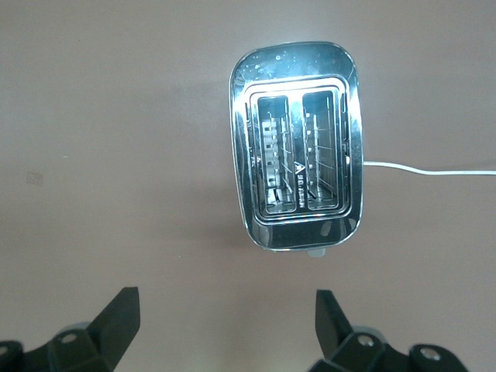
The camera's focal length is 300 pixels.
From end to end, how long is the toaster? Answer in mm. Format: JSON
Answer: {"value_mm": 245}
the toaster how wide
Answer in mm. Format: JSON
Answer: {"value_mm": 155}
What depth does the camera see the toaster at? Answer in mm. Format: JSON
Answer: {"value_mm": 354}
